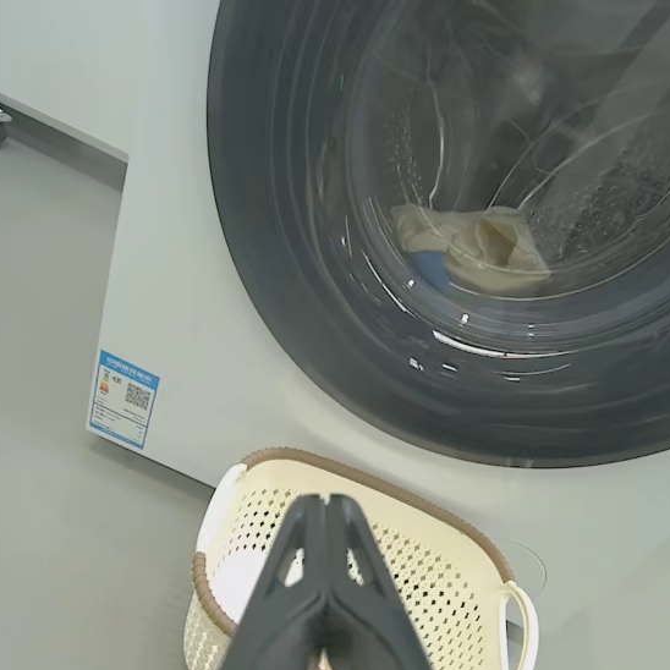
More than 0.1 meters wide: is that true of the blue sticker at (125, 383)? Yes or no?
No.
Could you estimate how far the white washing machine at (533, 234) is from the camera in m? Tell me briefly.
Maybe 0.505 meters.
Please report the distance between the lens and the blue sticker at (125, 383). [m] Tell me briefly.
About 0.598 meters.
